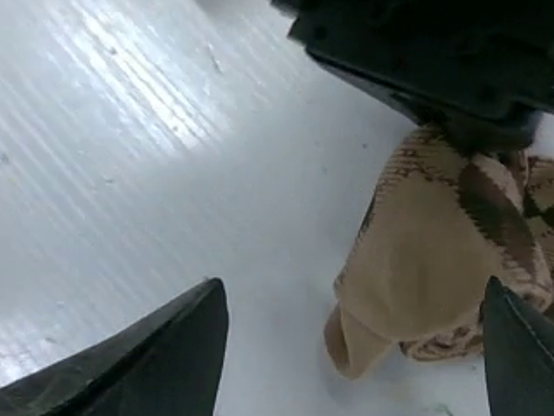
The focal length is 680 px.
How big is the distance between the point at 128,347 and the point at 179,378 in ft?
0.044

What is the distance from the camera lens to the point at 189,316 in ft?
0.408

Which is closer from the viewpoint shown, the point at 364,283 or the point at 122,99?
the point at 364,283

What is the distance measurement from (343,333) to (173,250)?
0.064 metres

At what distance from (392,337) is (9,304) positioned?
124 mm

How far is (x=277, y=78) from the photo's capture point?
25.1 centimetres

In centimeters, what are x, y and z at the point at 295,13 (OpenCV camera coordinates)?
(0.5, -4.5, 15.9)

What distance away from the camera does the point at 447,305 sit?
19.5cm

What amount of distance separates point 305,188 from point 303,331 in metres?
0.050

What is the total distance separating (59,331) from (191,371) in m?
0.121

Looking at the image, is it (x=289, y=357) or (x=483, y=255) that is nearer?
(x=483, y=255)

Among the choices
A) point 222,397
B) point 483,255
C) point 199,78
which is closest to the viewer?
point 483,255

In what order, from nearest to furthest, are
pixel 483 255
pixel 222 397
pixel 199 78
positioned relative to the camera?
pixel 483 255
pixel 222 397
pixel 199 78

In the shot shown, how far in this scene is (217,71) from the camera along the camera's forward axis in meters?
0.250

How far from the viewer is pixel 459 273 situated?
0.194 meters

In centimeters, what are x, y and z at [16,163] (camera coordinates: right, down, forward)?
(-8.6, -1.5, 24.1)

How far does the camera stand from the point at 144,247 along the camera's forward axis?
0.779 ft

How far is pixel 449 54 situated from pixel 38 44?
0.163m

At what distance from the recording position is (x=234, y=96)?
0.249m

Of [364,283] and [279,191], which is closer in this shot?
[364,283]

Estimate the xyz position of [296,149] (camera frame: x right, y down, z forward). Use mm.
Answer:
(8, -21, 246)

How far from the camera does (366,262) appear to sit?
0.669 feet

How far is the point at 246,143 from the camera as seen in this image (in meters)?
0.246
